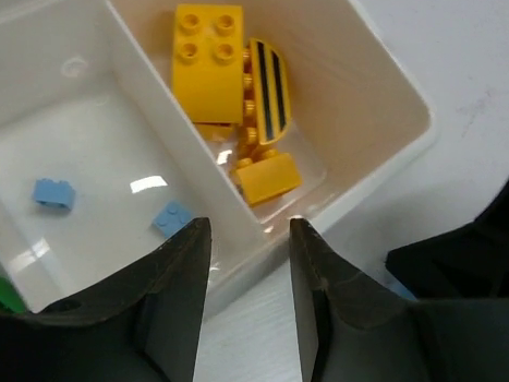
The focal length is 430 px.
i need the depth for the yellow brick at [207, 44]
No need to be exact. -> Measured from the camera, the yellow brick at [207, 44] is 19 centimetres away.
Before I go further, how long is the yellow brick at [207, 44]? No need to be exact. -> The longest side of the yellow brick at [207, 44] is approximately 6 centimetres.
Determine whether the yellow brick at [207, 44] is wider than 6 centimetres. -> No.
